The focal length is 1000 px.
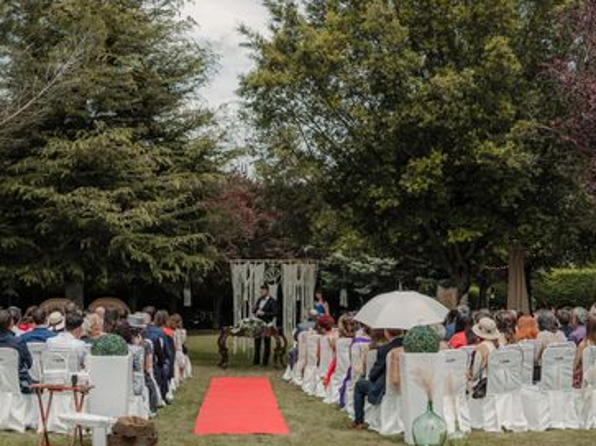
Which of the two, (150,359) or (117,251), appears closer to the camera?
(150,359)

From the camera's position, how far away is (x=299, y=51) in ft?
66.3

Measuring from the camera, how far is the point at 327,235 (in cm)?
2452

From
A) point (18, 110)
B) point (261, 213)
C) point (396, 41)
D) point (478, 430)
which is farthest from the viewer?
point (261, 213)

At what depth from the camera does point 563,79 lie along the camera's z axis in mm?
17440

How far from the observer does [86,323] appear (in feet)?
40.0

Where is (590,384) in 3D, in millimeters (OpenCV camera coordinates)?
(3222, 1779, 11354)

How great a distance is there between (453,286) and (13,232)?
32.5 ft

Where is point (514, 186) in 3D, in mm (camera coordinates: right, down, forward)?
(4373, -758, 20440)

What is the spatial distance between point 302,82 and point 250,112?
176cm

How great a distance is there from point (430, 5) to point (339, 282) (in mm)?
13930

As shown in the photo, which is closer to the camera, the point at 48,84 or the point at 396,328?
the point at 396,328

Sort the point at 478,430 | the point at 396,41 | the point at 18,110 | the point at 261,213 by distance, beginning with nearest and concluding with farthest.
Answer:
the point at 478,430
the point at 18,110
the point at 396,41
the point at 261,213

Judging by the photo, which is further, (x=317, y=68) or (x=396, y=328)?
(x=317, y=68)

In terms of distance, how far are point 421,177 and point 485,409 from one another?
368 inches

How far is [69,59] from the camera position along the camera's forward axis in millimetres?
16478

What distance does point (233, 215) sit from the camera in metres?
24.7

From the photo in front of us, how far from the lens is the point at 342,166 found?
21.5 metres

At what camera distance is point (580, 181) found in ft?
61.5

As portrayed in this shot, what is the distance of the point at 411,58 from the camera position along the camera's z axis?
1974 centimetres

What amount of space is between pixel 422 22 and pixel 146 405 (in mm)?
11836

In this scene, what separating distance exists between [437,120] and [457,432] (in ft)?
33.9

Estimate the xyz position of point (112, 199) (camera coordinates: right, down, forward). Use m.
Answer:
(-3.79, -0.48, 20.15)
